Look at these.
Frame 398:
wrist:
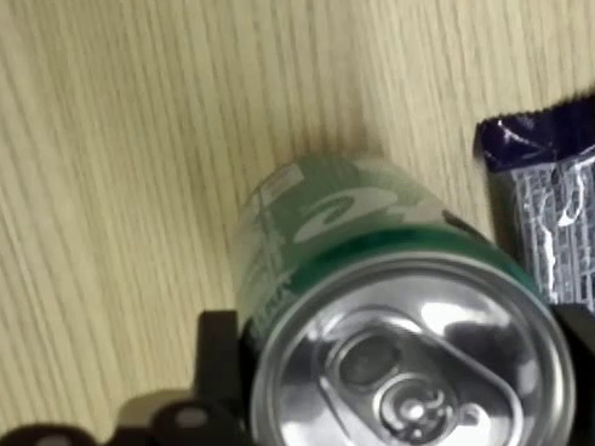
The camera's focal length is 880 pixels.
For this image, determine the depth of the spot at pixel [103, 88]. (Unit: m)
0.248 m
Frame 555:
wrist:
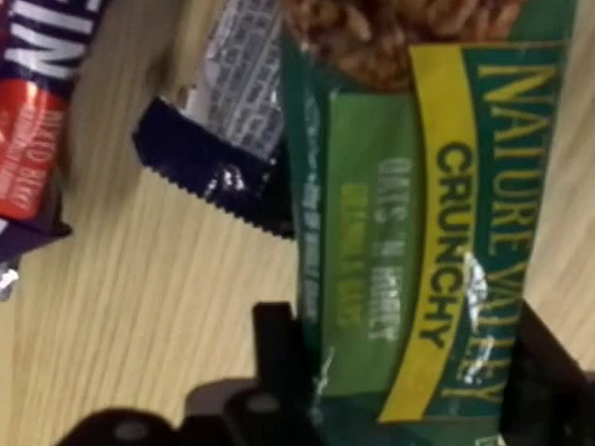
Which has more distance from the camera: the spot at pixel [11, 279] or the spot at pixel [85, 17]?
The spot at pixel [11, 279]
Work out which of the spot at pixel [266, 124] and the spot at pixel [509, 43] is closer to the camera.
The spot at pixel [509, 43]
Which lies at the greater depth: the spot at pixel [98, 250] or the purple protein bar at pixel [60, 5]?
The spot at pixel [98, 250]
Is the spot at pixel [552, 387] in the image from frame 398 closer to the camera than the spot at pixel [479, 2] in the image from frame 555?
No
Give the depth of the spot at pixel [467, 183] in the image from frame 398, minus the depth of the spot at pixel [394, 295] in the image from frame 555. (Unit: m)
0.127 m
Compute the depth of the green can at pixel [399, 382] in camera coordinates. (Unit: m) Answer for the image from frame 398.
0.149 m
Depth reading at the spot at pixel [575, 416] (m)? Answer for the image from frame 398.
0.153 m
